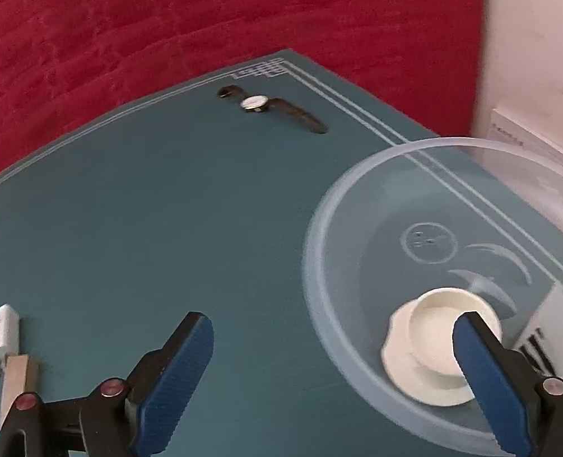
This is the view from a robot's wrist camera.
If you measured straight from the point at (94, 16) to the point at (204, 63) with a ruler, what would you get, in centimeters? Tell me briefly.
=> The distance of the point at (94, 16) from the point at (204, 63) is about 20.0 cm.
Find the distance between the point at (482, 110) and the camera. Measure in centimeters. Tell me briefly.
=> Looking through the camera, the point at (482, 110) is about 76.8 cm away.
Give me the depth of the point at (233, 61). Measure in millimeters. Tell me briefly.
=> Measured from the camera, the point at (233, 61) is 512 mm away.
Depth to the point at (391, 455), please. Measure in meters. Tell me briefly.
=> The camera sees the point at (391, 455) at a depth of 0.133 m.
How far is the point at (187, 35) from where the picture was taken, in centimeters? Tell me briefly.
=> The z-distance from the camera to the point at (187, 35) is 46.0 cm.
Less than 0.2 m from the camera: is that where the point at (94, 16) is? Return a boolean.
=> false
